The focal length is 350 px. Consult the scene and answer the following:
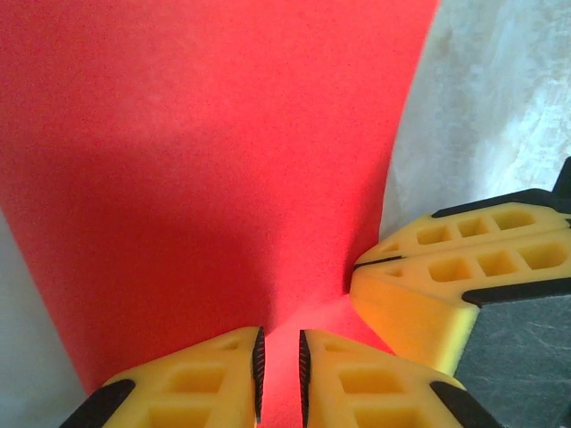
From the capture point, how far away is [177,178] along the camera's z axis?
69 mm

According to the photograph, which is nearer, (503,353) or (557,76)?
(503,353)

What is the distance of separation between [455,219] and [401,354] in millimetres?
49

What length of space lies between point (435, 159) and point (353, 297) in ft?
0.231

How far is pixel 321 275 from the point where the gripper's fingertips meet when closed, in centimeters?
2.5

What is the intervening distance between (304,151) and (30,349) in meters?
0.071

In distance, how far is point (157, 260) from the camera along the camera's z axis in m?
0.070

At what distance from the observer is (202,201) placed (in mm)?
74

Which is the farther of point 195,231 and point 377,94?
point 377,94

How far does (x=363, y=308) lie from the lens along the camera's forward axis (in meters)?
0.114

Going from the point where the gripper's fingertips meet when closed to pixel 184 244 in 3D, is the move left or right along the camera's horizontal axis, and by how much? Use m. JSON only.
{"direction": "left", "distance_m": 0.021}

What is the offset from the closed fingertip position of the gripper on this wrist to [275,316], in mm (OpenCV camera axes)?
(-2, -7, 4)

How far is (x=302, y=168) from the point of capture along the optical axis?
0.301ft

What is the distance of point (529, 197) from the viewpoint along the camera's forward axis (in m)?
0.117

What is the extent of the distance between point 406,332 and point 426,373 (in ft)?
0.109

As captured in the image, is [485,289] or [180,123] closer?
[180,123]

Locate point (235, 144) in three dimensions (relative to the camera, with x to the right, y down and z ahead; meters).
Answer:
(-0.010, -0.016, 0.076)

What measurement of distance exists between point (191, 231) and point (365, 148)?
0.205ft

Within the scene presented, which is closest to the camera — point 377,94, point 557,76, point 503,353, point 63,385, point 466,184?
point 63,385

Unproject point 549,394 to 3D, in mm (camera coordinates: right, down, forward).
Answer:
(69, 46, 89)

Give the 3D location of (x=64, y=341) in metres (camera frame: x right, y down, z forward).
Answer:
(-0.039, 0.023, 0.064)

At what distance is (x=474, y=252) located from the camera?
0.101m

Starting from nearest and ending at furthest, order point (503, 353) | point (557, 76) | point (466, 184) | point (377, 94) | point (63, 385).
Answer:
point (63, 385), point (503, 353), point (377, 94), point (466, 184), point (557, 76)

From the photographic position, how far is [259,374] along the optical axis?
8.9 centimetres

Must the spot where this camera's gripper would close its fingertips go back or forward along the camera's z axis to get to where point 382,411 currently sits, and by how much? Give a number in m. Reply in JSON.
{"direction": "back", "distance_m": 0.036}

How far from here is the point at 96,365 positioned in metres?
0.068

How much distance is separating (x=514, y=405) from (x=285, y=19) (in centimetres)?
11.4
